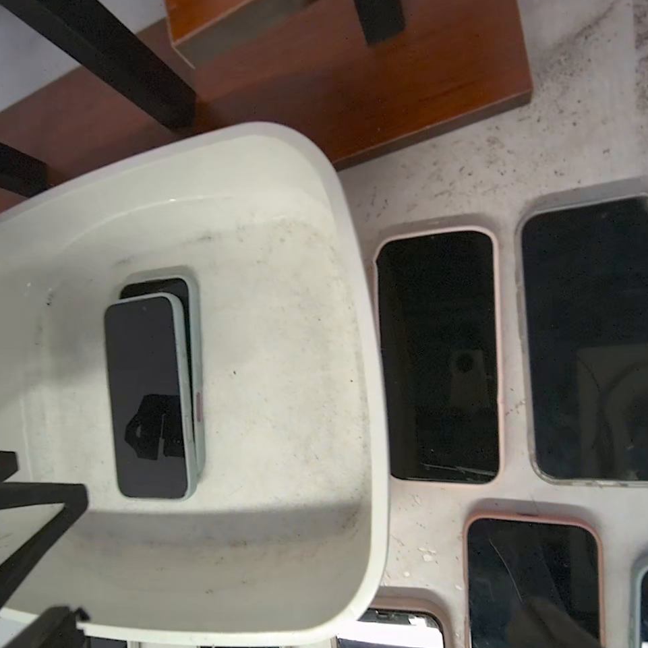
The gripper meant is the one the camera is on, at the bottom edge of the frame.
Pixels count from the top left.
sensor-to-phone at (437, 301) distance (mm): 290
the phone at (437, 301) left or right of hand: right
